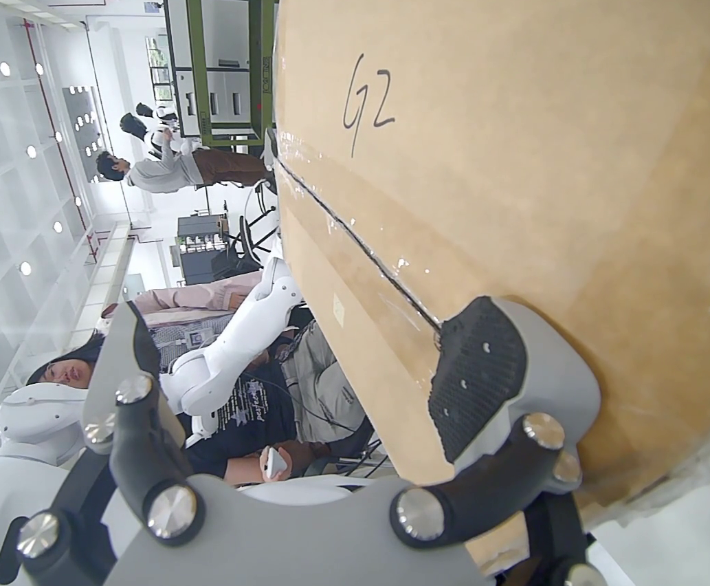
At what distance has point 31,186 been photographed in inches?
170.63

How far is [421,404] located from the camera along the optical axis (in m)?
0.164

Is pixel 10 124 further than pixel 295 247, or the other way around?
pixel 10 124

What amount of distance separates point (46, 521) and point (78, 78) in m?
7.618

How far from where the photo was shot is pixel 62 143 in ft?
16.390

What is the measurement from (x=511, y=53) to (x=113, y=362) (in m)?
0.131

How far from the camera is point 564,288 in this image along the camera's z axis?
0.272 feet

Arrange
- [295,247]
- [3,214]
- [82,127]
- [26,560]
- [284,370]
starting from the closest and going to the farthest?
[26,560] → [295,247] → [284,370] → [3,214] → [82,127]

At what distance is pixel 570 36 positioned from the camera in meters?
0.069

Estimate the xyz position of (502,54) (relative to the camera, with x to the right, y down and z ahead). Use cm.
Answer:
(3.7, -6.0, 8.4)

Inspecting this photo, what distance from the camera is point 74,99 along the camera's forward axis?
481.6 cm

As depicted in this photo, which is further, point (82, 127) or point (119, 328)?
point (82, 127)

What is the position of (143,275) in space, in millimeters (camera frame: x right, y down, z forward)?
(-3819, -302, 5424)

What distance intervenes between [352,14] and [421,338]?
0.477 ft

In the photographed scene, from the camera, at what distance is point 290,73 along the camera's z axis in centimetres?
21.6

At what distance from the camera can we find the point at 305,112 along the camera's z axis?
205mm

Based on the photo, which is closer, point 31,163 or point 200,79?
point 200,79

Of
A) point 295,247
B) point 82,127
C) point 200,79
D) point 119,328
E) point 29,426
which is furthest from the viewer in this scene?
point 82,127

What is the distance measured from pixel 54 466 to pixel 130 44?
6963mm

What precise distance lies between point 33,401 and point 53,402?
2.9cm

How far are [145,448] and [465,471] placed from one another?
0.213 feet

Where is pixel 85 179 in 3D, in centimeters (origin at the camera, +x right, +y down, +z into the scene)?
(-498.6, -209.0, 530.3)

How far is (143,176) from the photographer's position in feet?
7.392
